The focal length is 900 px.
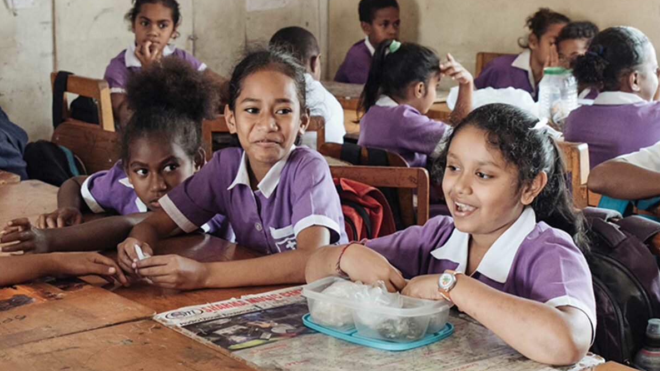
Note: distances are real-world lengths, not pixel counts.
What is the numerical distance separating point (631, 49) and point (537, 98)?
1722 millimetres

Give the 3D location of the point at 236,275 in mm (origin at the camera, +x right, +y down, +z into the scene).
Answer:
(-176, 168, 1690)

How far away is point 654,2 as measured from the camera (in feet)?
15.6

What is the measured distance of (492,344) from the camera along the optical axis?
132cm

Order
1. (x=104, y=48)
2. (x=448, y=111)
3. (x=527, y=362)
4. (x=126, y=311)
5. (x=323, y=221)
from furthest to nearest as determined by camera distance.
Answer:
(x=104, y=48) → (x=448, y=111) → (x=323, y=221) → (x=126, y=311) → (x=527, y=362)

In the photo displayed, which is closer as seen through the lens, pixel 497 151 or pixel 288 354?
pixel 288 354

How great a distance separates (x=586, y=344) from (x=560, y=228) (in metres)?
0.35

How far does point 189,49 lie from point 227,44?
0.28 m

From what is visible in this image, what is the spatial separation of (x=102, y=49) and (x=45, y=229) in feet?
12.1

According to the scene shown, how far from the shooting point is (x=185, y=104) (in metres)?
2.38

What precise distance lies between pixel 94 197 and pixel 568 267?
1453 mm

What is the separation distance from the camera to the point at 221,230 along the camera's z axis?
90.1 inches

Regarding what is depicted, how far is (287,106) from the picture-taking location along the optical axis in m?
2.02

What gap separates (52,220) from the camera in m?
2.18

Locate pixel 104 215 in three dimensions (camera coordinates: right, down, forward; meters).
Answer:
(-0.60, 0.08, 2.41)

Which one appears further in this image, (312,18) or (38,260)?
(312,18)

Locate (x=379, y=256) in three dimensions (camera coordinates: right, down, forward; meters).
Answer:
(0.08, 0.12, 1.52)

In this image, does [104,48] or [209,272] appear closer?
[209,272]

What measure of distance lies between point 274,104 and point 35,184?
3.40 ft

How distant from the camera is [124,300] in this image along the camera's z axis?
1555 millimetres

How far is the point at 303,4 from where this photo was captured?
6381 mm

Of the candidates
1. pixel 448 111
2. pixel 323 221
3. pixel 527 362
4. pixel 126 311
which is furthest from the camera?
pixel 448 111

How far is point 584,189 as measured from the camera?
2.48 meters
